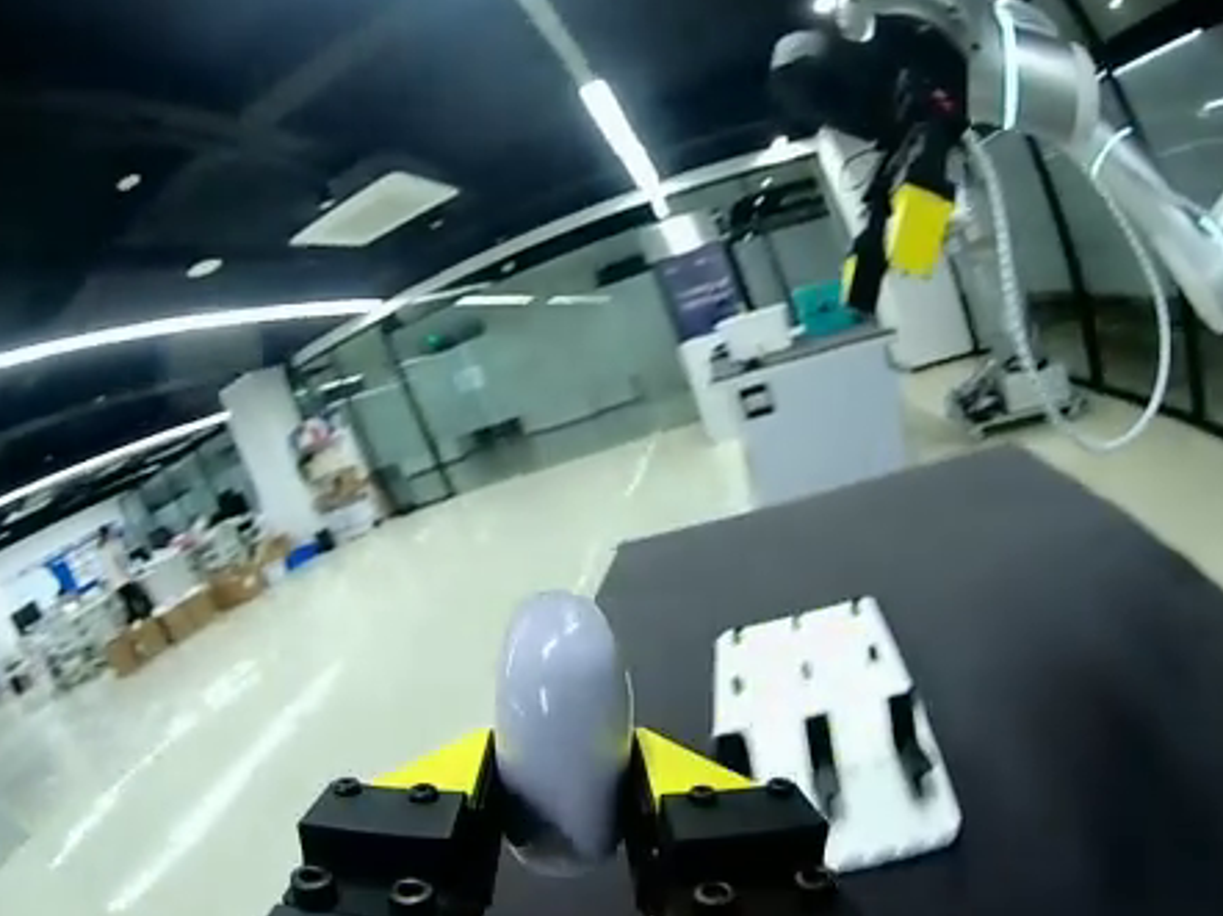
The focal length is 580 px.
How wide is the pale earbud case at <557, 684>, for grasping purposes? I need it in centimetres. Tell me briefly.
roughly 2.5 cm

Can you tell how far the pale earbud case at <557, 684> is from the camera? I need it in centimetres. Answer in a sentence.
I'd estimate 10.2 cm.

